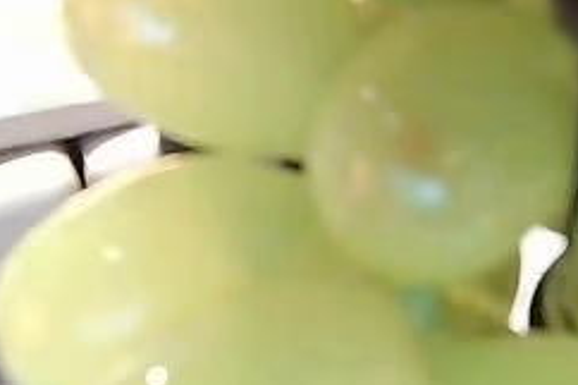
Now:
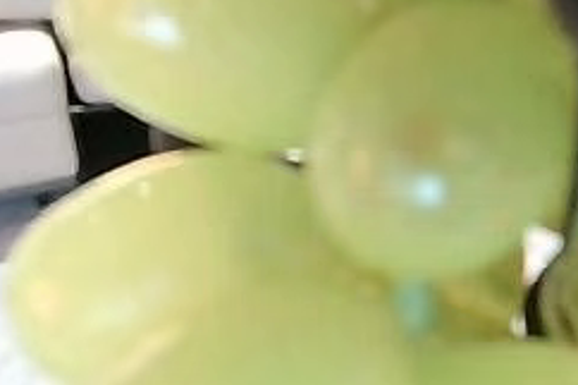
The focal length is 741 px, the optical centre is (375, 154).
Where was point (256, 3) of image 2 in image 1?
moved
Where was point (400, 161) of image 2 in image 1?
moved
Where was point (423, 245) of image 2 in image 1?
moved
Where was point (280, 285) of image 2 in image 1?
moved
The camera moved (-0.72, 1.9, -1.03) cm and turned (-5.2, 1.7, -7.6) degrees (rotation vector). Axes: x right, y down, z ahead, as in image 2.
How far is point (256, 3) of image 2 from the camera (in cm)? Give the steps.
Same point in image 1: it moved, so can't triangulate
Depth by eye ≈ 8.5 cm
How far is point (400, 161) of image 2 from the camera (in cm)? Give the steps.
Same point in image 1: it moved, so can't triangulate
Depth by eye ≈ 7.6 cm
